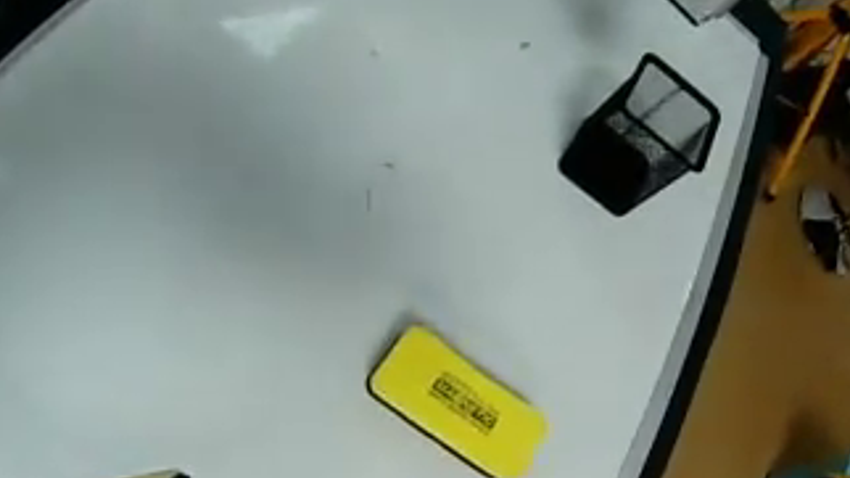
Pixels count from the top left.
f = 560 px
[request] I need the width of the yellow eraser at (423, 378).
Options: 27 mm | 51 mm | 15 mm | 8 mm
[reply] 51 mm
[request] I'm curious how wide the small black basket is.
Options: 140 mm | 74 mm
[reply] 74 mm
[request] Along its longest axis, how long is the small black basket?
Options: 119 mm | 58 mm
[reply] 119 mm
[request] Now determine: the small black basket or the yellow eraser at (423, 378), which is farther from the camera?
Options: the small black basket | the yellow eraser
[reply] the small black basket
